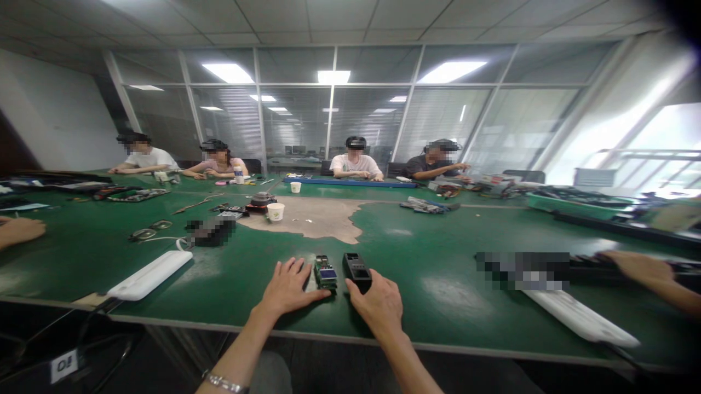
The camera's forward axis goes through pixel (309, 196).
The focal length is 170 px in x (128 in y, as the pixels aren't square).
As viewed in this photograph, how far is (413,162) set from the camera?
1.994 m

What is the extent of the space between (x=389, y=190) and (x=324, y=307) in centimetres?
126.2

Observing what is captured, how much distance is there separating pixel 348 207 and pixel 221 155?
168.8 centimetres

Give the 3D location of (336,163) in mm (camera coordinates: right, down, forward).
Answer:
(291, -470, 1844)

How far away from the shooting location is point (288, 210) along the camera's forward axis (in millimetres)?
866

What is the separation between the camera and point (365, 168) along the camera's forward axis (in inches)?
77.09

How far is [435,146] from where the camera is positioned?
6.798ft

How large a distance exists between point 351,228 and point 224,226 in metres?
0.506

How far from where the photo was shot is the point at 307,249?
1.786 ft

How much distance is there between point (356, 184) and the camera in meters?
1.468

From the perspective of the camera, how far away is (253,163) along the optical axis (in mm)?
2014

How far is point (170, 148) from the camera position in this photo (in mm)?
3319

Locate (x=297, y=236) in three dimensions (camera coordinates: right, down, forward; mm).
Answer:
(-44, 194, 626)

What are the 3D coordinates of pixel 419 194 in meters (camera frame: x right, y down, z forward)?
(0.871, -0.019, 1.341)

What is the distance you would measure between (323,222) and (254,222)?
0.293m

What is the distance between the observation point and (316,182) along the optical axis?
4.825 ft
